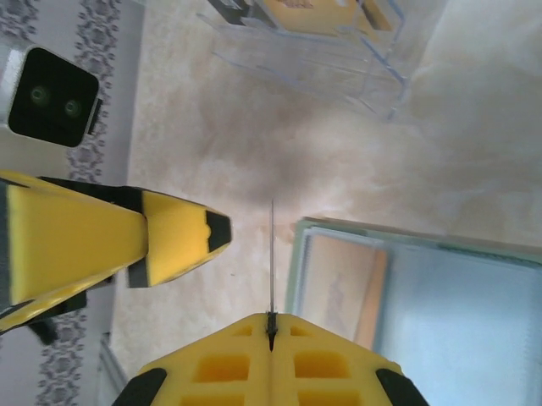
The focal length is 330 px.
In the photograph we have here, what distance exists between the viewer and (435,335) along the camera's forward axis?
0.490ft

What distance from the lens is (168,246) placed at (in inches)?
7.57

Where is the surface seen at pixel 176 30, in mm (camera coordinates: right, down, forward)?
(-139, -258, 484)

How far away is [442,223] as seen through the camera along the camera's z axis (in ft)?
0.52

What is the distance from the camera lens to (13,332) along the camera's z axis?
596 mm

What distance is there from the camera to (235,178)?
315 millimetres

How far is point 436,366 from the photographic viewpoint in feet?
0.48

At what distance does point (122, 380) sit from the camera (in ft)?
1.81

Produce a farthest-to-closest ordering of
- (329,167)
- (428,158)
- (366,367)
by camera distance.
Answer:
(329,167), (428,158), (366,367)

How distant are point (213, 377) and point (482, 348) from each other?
0.388 ft

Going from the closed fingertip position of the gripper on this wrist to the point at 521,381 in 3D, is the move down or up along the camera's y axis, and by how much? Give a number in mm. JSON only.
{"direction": "down", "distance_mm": 30}

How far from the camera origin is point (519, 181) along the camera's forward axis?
0.442ft

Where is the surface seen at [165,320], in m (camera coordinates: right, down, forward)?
(-0.134, 0.145, 0.422)

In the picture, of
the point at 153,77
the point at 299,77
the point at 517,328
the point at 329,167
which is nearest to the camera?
the point at 517,328

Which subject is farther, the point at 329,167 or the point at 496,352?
the point at 329,167

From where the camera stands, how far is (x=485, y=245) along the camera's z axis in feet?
0.47

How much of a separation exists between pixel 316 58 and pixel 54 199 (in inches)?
7.85

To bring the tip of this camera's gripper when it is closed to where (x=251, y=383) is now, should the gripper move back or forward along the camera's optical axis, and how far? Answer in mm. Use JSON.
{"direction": "back", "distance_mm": 34}

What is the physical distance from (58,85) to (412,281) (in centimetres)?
20.0

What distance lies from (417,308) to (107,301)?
685mm

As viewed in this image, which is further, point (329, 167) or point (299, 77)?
point (299, 77)

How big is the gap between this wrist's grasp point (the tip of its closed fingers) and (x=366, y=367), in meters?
0.04

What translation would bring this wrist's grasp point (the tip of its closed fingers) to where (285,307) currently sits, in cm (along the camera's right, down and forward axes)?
(1.0, 3.7, 14.7)

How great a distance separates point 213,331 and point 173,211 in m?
0.18

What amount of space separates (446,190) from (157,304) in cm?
40.4

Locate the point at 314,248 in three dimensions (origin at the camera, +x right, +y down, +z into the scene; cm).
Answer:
(2.8, 2.7, 21.7)
